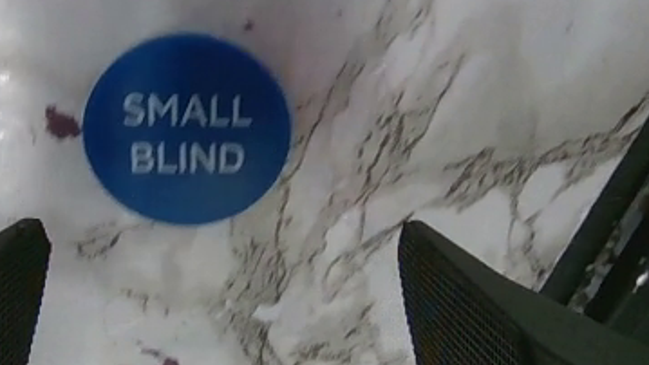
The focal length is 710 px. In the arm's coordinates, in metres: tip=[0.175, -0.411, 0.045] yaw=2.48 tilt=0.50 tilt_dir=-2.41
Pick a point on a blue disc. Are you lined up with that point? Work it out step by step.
Blue disc: pixel (185, 120)
Where the gripper would land: (215, 182)
Gap right in the picture ≈ -0.007 m
Gap up in the picture ≈ 0.017 m
Picture right, in the arm's axes = (cos(yaw), sin(yaw)) = (cos(2.48), sin(2.48)) = (-0.789, 0.614)
Picture up, in the arm's axes = (-sin(yaw), cos(yaw)) = (-0.614, -0.789)
Move = gap right × picture right + gap up × picture up = -0.007 × (-0.789, 0.614) + 0.017 × (-0.614, -0.789) = (-0.005, -0.018) m
New position = tip + move = (0.175, -0.411) + (-0.005, -0.018) = (0.170, -0.429) m
Length of the move = √((-0.005)² + (-0.018)²) = 0.019 m
Lined up (within 0.02 m)? 0.019 < 0.02, so yes
